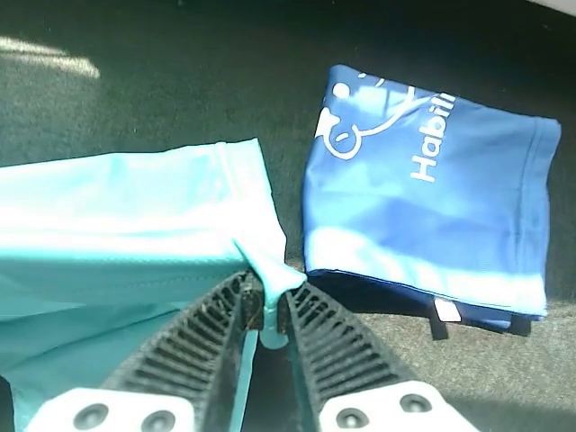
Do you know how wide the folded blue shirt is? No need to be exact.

0.18 m, roughly.

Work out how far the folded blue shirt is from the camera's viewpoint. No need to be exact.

The camera is 0.28 m from the folded blue shirt.

